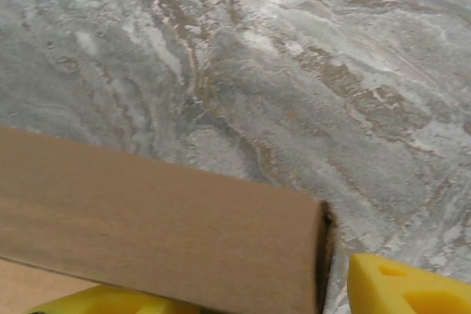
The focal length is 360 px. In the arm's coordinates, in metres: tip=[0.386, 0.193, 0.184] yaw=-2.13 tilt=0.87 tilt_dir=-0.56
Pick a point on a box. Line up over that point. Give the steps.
Box: pixel (241, 249)
Spot straight below the gripper: (273, 272)
Error right in the picture: about -0.007 m
Error up in the picture: about 0.004 m
Picture right, in the arm's axes = (cos(yaw), sin(yaw)) = (cos(-2.13), sin(-2.13)) = (-0.531, -0.848)
Picture up, in the arm's axes = (-sin(yaw), cos(yaw)) = (0.848, -0.531)
Move = error right * picture right + error up * picture up = -0.007 * (-0.531, -0.848) + 0.004 * (0.848, -0.531) = (0.007, 0.004) m
Target = tip + move = (0.386, 0.193) + (0.007, 0.004) = (0.393, 0.197) m
Distance to move = sqrt(0.007^2 + 0.004^2) = 0.008 m
Lined up to begin with (within 0.02 m)? 0.008 < 0.02, so yes
